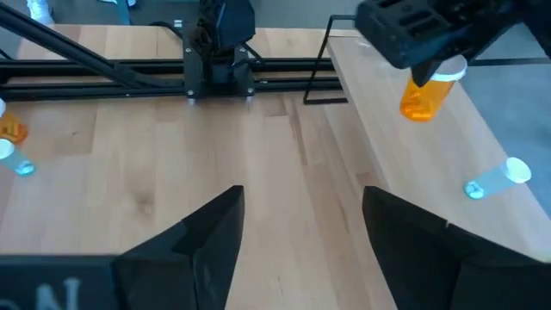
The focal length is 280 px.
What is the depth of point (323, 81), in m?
0.57
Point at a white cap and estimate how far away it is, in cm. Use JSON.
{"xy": [450, 72], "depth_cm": 25.4}
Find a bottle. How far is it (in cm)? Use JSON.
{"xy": [424, 98], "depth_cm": 28.8}
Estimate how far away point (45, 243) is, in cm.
35.9
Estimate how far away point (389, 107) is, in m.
0.38
